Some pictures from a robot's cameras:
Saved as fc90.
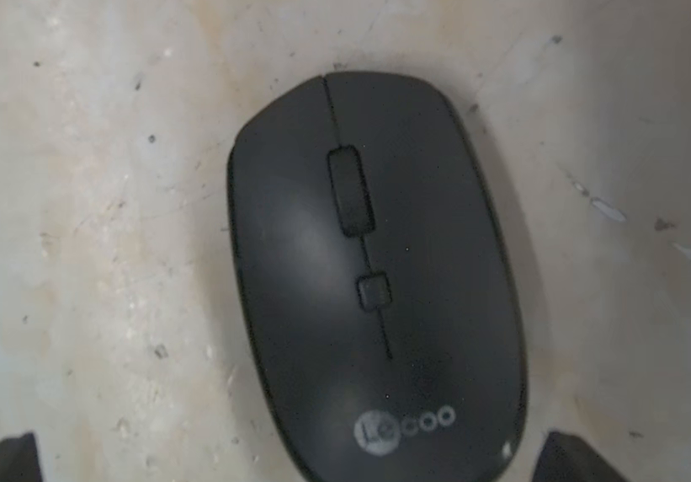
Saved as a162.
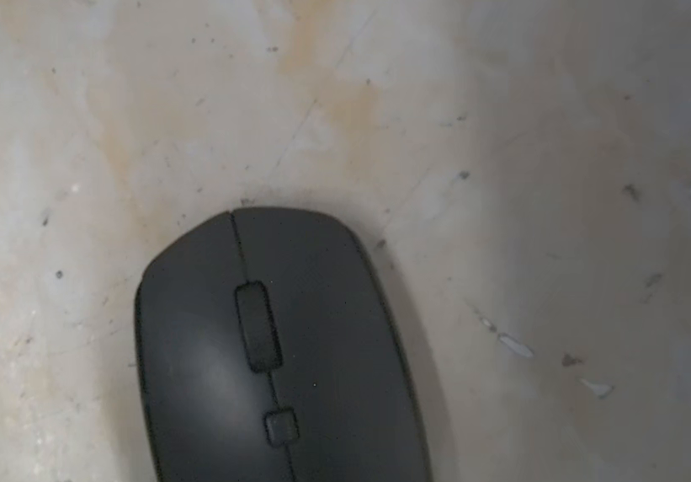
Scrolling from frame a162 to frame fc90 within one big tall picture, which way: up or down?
Down
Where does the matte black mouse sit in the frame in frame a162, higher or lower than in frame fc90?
Lower
